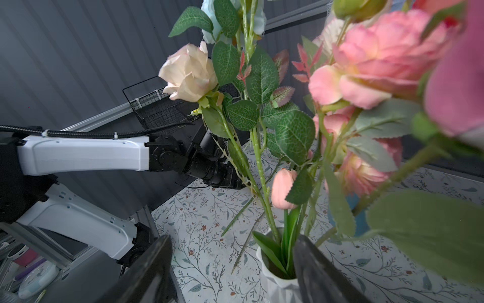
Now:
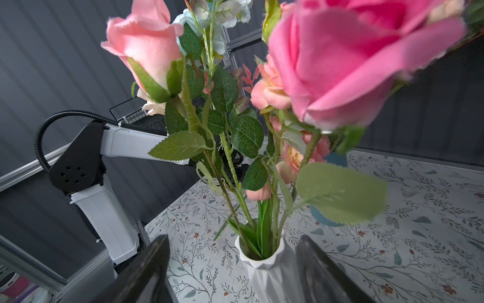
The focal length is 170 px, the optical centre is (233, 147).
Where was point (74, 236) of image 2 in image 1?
hidden
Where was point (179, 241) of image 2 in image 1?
[185, 232]
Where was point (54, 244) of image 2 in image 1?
hidden
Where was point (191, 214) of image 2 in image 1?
[198, 205]
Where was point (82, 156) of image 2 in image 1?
moved
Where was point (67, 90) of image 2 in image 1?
[81, 65]
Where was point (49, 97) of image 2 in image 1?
[62, 71]
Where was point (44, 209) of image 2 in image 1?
hidden
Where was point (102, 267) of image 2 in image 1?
hidden
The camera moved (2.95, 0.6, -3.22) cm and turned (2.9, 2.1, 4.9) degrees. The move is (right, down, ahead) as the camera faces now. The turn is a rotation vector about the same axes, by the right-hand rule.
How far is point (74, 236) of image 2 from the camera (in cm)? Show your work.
Match in image 1: hidden, so can't triangulate
Depth by eye ≈ 61.2 cm
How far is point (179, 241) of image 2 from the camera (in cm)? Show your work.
Match in image 1: (185, 232)
Lens distortion: small, but non-square pixels can throw off triangulation
Depth by eye ≈ 57.8 cm
